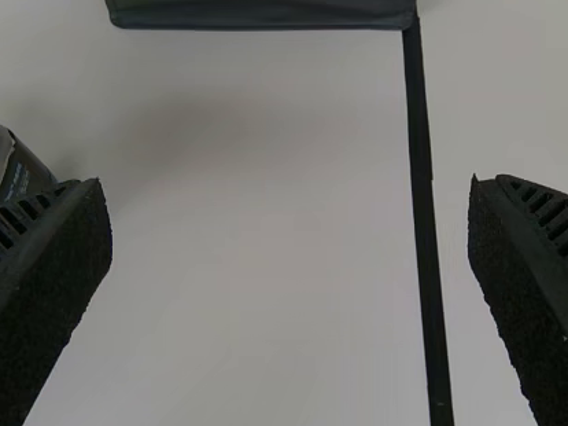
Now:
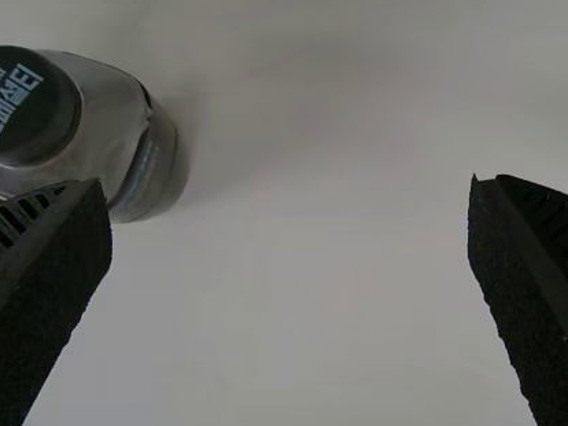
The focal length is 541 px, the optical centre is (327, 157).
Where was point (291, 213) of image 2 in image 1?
[156, 225]
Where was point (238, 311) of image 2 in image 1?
[124, 305]
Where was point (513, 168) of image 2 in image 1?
[317, 157]
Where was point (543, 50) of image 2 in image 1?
[324, 74]
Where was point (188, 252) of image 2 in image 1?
hidden
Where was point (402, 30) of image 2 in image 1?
[219, 85]
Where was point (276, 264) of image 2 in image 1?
[150, 264]
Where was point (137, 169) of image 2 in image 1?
[11, 182]
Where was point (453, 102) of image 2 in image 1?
[264, 123]
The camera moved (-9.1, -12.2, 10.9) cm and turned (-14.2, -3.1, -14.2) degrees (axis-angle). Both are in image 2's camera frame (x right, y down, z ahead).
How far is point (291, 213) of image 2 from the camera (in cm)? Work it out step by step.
Match in image 1: (156, 225)
Lens distortion: small
Corrected for the turn = (156, 225) rotated by (14.2, 3.1, 14.2) degrees = (191, 51)
Shift in y = 51 - 213 = -162 px
Pixels from centre = 51 - 157 = -106 px
Depth = (focal length × move down - pixels from centre × move ahead) / shift = (541 × (-12.2) - (-106) × 10.9) / (-162) = (-6600.2 - (-1155.4)) / (-162) = -5444.8 / (-162) = 33.6 cm
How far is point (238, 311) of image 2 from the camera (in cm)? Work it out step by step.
Match in image 1: (124, 305)
Lens distortion: small
Corrected for the turn = (124, 305) rotated by (14.2, 3.1, 14.2) degrees = (149, 119)
Shift in y = 119 - 311 = -192 px
Pixels from centre = 119 - 157 = -38 px
Depth = (focal length × move down - pixels from centre × move ahead) / shift = (541 × (-12.2) - (-38) × 10.9) / (-192) = (-6600.2 - (-414.2)) / (-192) = -6186 / (-192) = 32.2 cm
